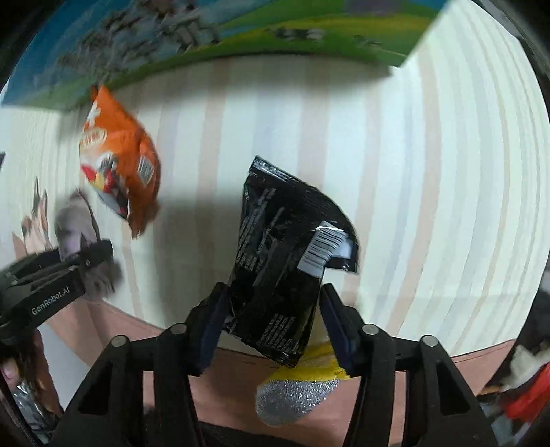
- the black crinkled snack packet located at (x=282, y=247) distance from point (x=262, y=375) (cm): 11.5
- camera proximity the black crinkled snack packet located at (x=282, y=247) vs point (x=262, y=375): black crinkled snack packet located at (x=282, y=247)
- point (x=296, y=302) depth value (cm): 10.2
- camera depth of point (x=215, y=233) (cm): 12.0
